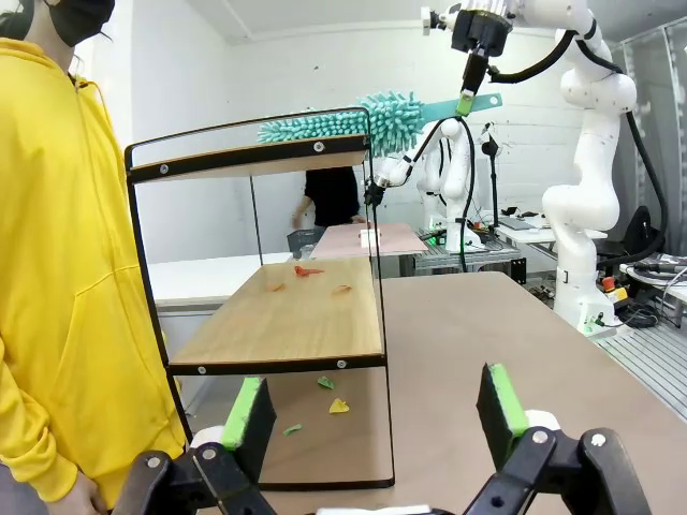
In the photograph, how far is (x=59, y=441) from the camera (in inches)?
14.94

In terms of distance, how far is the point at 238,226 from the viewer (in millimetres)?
3336

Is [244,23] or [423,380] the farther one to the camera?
[244,23]

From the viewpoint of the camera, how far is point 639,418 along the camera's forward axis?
1.229 ft

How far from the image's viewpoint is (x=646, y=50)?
2.29 m

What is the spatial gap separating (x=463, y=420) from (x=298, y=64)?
11.820 feet

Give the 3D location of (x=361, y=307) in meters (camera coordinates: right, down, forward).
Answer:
(0.011, 0.034, 0.433)

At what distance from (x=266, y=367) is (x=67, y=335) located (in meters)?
0.31

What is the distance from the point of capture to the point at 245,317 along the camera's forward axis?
1.429 feet

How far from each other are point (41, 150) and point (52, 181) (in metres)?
0.04

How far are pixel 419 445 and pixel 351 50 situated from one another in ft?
12.00

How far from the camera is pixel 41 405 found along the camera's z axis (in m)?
0.37

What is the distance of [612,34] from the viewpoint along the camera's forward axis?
106.97 inches

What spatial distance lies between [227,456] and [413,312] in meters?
0.75

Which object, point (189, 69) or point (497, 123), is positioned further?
point (497, 123)

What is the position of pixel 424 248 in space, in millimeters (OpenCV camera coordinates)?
(372, -148, 1944)

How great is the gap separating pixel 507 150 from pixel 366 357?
145.34 inches

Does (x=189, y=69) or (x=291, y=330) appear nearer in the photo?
(x=291, y=330)

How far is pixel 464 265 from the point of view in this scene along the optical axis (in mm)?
1937

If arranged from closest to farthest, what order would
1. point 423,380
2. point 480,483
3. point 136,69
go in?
point 480,483, point 423,380, point 136,69

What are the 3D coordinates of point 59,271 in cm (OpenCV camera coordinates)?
(-37.2, -0.7, 39.7)

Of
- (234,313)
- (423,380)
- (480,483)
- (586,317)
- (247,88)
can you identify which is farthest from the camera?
(247,88)

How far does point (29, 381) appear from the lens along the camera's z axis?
1.170ft
